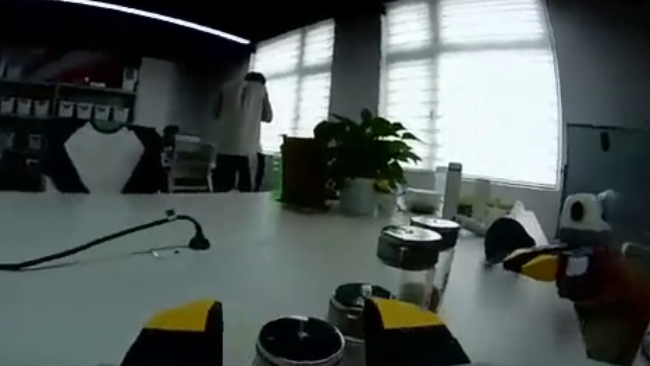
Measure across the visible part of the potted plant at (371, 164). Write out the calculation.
True size ≈ 34.9 cm
Endpoints: (327, 120), (395, 188)
Apparent size = √((395 − 327)² + (188 − 120)²) = 96 px
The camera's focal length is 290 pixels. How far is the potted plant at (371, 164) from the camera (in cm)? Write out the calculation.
Depth = focal length × true size / apparent size = 290 × 34.9 / 96 = 105.4 cm
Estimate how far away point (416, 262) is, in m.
0.211
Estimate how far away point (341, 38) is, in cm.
314.1
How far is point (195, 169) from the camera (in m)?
3.002
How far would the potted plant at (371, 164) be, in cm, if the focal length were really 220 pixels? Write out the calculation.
Depth = focal length × true size / apparent size = 220 × 34.9 / 96 = 80.0 cm
